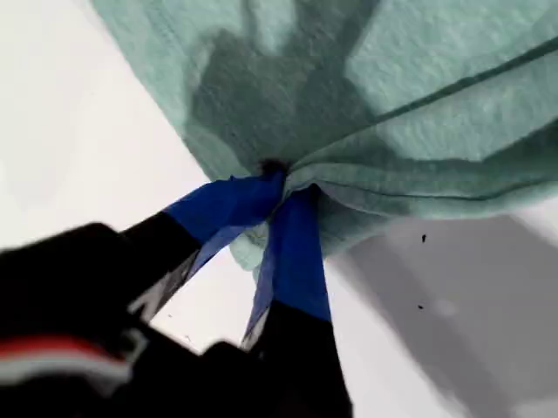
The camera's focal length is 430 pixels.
**Question:** For this image, determine the depth of the surface at (354,347).
**Answer:** Roughly 0.19 m from the viewpoint.

**Question:** which of the surface at (56,96) and the surface at (186,326) does the camera see from farther away
**Answer:** The surface at (186,326).

**Question:** Please compute the straight-line distance between the surface at (39,84) and the surface at (26,41).
**Answer:** Roughly 0.02 m.

**Question:** quick check: the surface at (229,324) or the surface at (39,84) closer to cam?
**Answer:** The surface at (39,84) is closer to the camera.

